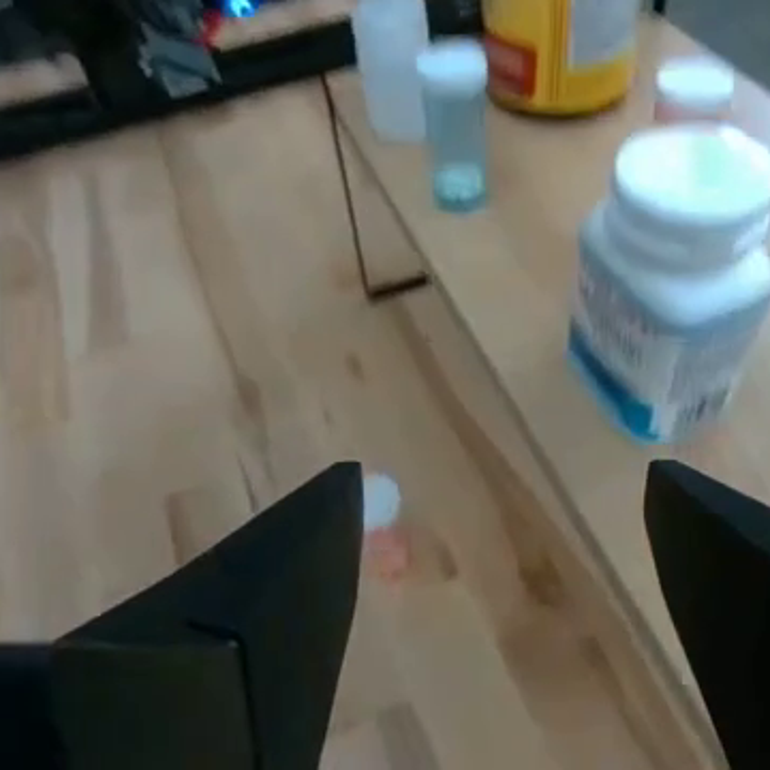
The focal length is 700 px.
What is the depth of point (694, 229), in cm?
15.9
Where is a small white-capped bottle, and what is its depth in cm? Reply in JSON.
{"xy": [676, 266], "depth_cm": 16.8}
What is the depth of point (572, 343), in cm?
23.1
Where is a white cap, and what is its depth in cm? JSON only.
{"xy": [452, 63], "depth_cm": 25.3}
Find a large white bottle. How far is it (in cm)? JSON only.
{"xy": [386, 52], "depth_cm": 30.3}
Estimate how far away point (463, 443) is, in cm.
40.0
